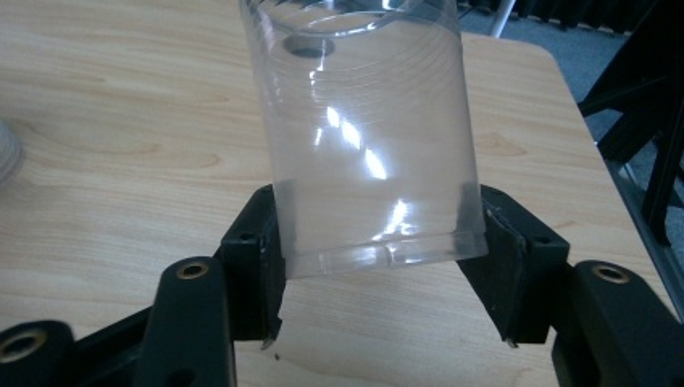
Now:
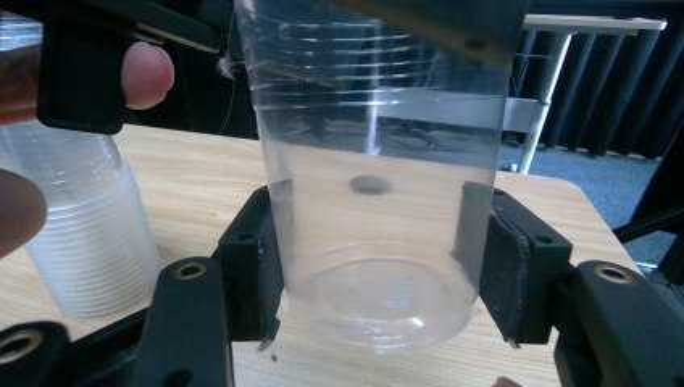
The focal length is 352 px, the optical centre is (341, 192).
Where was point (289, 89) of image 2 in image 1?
moved
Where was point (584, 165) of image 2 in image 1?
[554, 38]
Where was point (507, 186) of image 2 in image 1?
[474, 51]
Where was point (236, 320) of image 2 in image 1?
on the gripper
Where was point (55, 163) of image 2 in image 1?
out of view
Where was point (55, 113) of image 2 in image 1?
moved
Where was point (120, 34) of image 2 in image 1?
moved
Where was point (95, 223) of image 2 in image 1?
out of view
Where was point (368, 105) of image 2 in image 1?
out of view
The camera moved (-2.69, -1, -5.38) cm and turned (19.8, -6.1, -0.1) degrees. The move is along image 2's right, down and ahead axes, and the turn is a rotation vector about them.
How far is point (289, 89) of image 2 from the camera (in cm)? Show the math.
In image 1: it moved, so can't triangulate
Estimated depth ≈ 6.5 cm
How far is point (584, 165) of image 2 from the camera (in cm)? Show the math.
In image 1: (554, 38)
Lens distortion: small
With the camera's turn undone = (554, 38) rotated by (-19.8, 6.1, 0.1) degrees = (588, 163)
Disparity in x = 588 - 584 = 4 px, too small to triangulate
Estimated depth ≈ 187.6 cm
